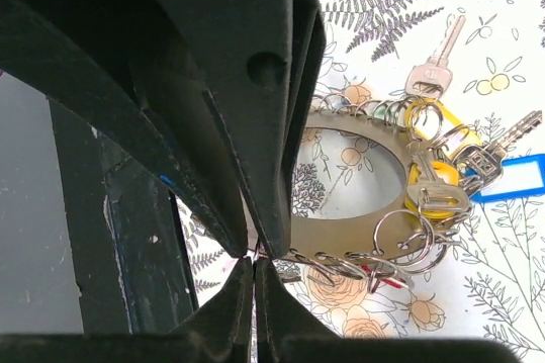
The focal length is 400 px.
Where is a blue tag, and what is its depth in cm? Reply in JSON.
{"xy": [536, 175], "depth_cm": 20.9}
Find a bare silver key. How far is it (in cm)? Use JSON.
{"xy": [431, 79], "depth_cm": 23.7}
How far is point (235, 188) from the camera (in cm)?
12.7
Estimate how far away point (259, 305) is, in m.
0.097
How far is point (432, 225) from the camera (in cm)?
16.5
